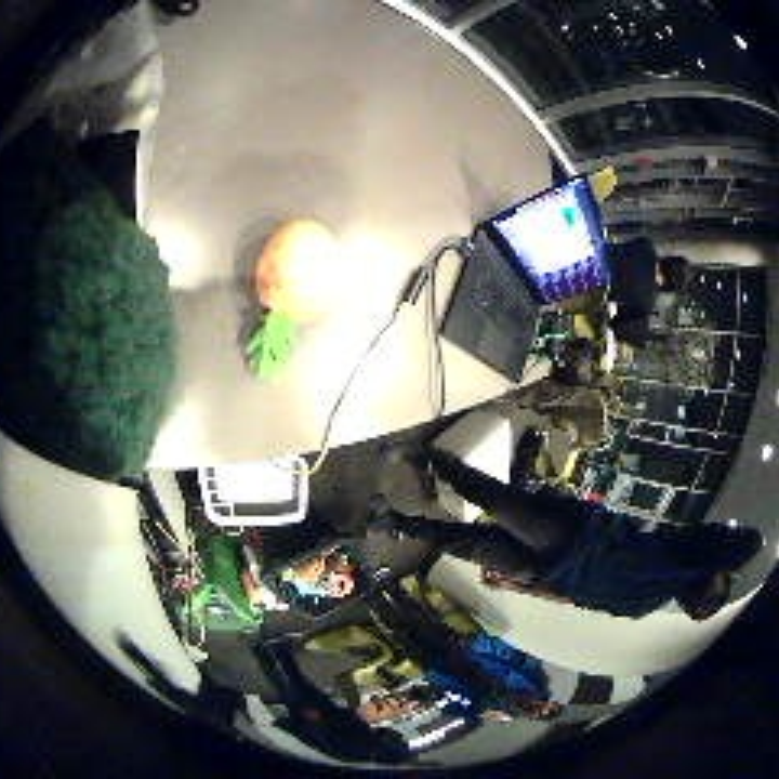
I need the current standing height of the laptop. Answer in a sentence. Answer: It stands 20.2 cm high.
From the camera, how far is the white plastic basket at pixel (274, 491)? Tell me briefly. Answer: 78.5 cm, roughly.
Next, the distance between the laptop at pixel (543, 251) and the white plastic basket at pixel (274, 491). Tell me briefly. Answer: Looks like 121.3 cm.
